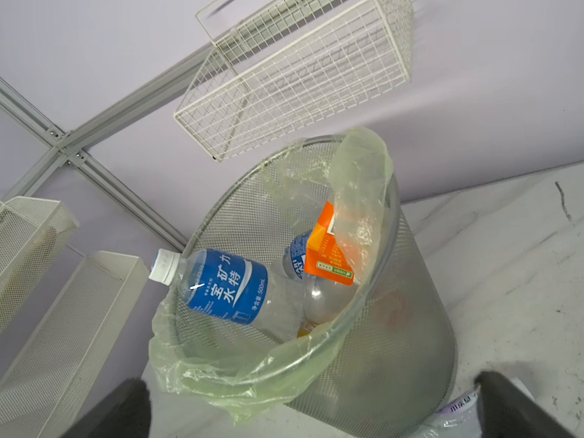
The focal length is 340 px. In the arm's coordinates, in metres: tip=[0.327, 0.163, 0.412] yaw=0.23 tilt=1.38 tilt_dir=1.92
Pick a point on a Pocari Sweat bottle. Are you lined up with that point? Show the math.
Pocari Sweat bottle: at (230, 288)
Spot straight below the gripper: below the image
Offset right in the image ≈ -0.165 m
Offset up in the image ≈ 0.170 m
Image right, in the arm's axes = (cos(yaw), sin(yaw)) = (cos(0.23), sin(0.23)) = (0.974, 0.228)
Image up, in the arm's axes = (-sin(yaw), cos(yaw)) = (-0.228, 0.974)
Move = offset right · image right + offset up · image up = -0.165 · (0.974, 0.228) + 0.170 · (-0.228, 0.974) = (-0.199, 0.128) m
Goal = tip + move = (0.327, 0.163) + (-0.199, 0.128) = (0.128, 0.291) m
Distance to move = √((-0.199)² + 0.128²) = 0.237 m
Lined up (within 0.02 m)? 0.237 ≥ 0.02, so no
